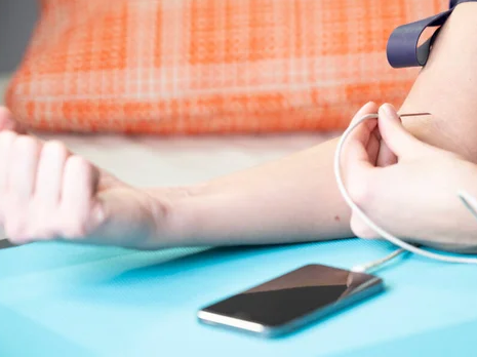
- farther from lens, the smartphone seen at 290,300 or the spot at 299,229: the spot at 299,229
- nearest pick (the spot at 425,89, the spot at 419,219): the spot at 419,219
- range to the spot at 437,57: 0.959 metres
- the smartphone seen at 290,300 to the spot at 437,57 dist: 0.329 metres
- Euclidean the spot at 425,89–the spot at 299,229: 0.170 metres
